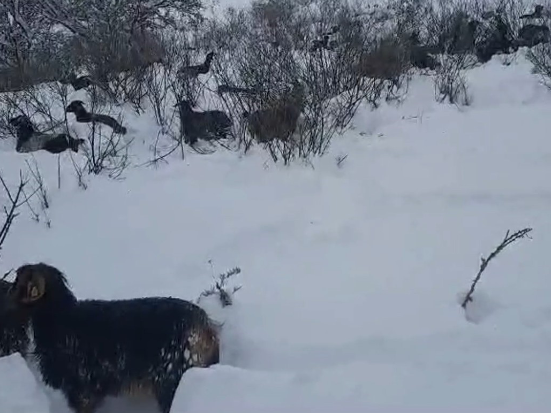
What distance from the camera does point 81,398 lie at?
322 centimetres

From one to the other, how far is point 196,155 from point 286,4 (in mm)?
9798

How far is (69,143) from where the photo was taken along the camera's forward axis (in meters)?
6.82

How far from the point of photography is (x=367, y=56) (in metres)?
7.92

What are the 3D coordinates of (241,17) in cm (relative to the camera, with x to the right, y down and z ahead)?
(-75, -417, 1429)

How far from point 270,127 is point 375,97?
187 cm

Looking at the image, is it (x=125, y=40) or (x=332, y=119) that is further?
(x=125, y=40)

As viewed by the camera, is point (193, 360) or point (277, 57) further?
point (277, 57)

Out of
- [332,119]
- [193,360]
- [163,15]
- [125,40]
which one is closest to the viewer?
[193,360]

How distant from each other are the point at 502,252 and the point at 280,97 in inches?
123

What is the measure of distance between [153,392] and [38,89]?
20.2 ft

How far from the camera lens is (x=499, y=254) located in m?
4.07

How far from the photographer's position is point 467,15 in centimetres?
1102

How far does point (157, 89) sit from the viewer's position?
7846 millimetres

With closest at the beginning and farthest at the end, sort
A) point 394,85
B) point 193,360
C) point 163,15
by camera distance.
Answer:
point 193,360, point 394,85, point 163,15

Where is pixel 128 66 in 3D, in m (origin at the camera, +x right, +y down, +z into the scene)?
(-1.91, -1.83, 8.40)

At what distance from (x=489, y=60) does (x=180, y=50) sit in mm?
4526

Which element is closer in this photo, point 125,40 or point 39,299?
point 39,299

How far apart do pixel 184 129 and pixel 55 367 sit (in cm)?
414

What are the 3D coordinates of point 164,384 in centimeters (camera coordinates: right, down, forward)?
(-55, 88, 317)

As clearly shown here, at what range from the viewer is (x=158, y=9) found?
1327 cm

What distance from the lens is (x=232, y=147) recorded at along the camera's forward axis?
663 centimetres

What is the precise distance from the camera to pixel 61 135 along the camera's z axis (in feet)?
22.5
